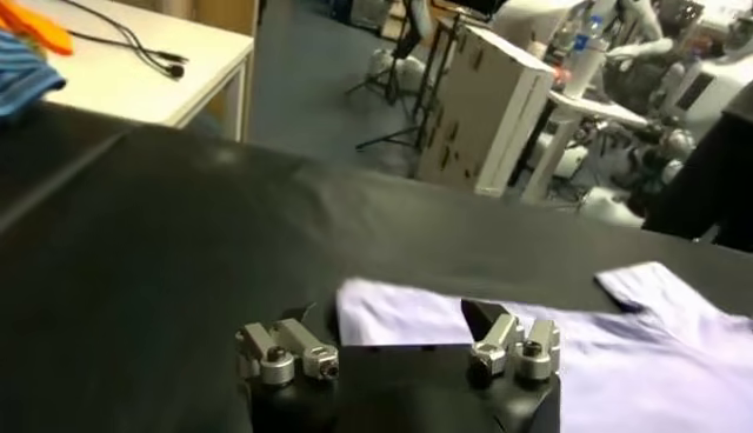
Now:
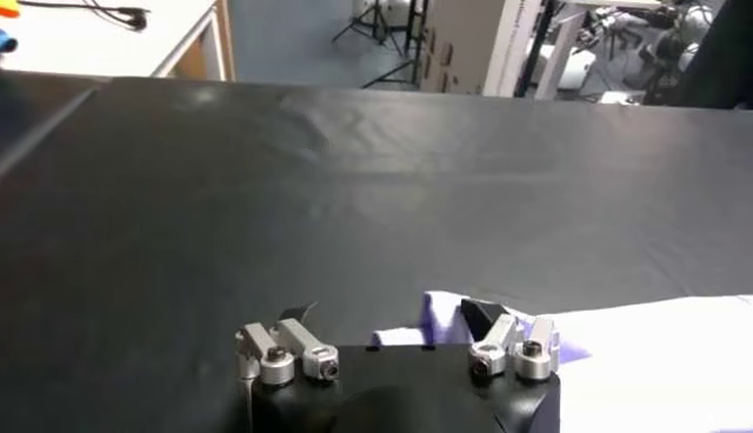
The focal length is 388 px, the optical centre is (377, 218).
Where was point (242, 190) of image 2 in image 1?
[247, 260]
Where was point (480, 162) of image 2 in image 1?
[469, 263]
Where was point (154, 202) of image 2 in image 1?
[164, 261]
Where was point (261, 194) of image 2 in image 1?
[264, 267]
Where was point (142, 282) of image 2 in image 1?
[141, 344]
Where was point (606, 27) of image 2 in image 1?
[599, 130]
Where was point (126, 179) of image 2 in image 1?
[141, 232]
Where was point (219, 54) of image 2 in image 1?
[240, 103]
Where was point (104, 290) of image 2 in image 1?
[103, 347]
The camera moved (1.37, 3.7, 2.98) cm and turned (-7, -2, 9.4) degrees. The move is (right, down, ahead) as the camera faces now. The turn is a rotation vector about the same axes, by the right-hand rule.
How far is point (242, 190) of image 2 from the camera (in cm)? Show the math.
In image 1: (247, 260)
Lens distortion: small
With the camera's turn undone = (247, 260) rotated by (7, 2, -9.4) degrees = (267, 232)
Disparity in y = 232 - 190 = 42 px
Pixels from centre = 232 - 218 = 14 px
Depth = (focal length * move down - pixels from centre * move ahead) / disparity = (388 * 3.7 - 14 * 2.98) / 42 = (1435.6 - 41.72) / 42 = 1393.88 / 42 = 33.2 cm
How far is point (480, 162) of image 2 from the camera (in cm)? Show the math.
In image 1: (469, 263)
Lens distortion: small
With the camera's turn undone = (469, 263) rotated by (7, 2, -9.4) degrees = (485, 199)
Disparity in y = 199 - 162 = 37 px
Pixels from centre = 199 - 218 = -19 px
Depth = (focal length * move down - pixels from centre * move ahead) / disparity = (388 * 3.7 - (-19) * 2.98) / 37 = (1435.6 - (-56.62)) / 37 = 1492.22 / 37 = 40.3 cm
